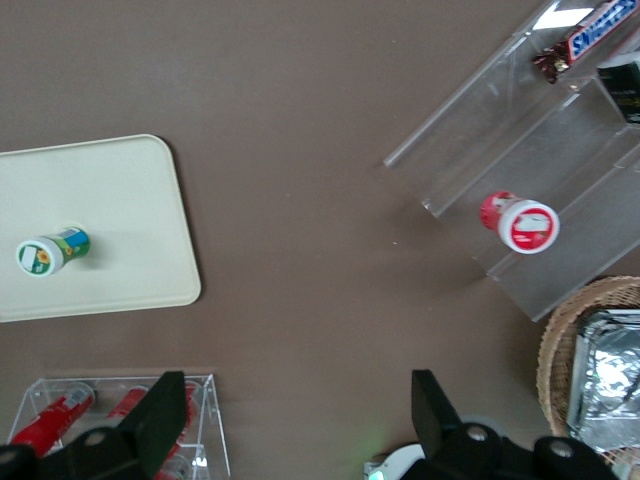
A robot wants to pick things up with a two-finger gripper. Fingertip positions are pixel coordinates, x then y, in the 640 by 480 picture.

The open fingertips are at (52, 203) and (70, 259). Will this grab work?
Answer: No

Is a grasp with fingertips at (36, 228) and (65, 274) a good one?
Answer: Yes

